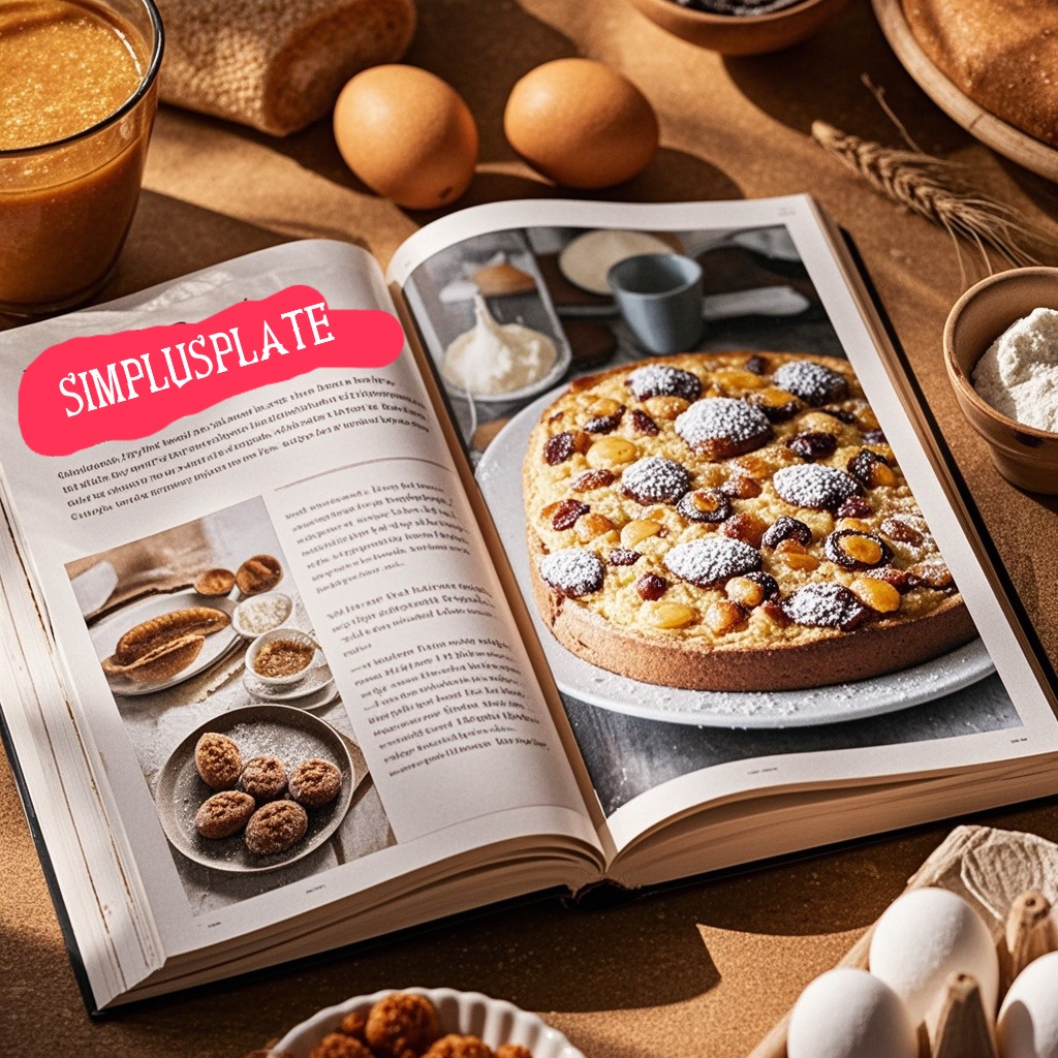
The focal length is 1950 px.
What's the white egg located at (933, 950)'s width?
3.9 cm
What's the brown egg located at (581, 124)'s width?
5.1 cm
